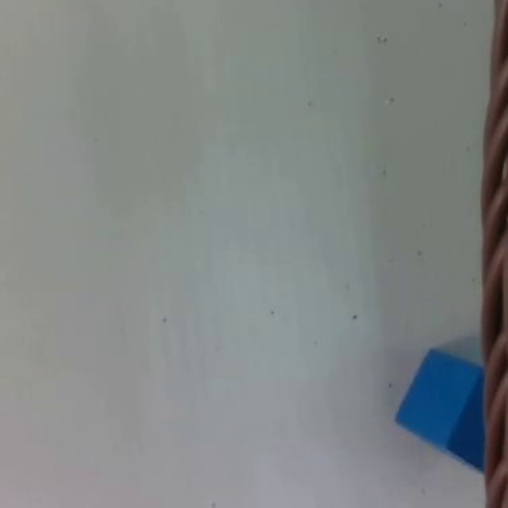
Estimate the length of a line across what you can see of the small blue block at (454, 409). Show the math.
Physical size ~ 2.9 cm
Edges: (436, 446), (477, 365)
Size in pixels = sqrt((477 - 436)**2 + (446 - 365)**2) = 91 px
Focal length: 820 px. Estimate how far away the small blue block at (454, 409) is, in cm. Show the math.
Distance = focal length * physical size / size in pixels = 820 * 2.9 / 91 = 26.1 cm
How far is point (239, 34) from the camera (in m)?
0.246
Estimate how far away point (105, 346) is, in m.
0.232
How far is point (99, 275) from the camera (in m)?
0.230
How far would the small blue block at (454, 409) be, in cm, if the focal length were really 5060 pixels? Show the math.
Distance = focal length * physical size / size in pixels = 5060 * 2.9 / 91 = 161.3 cm
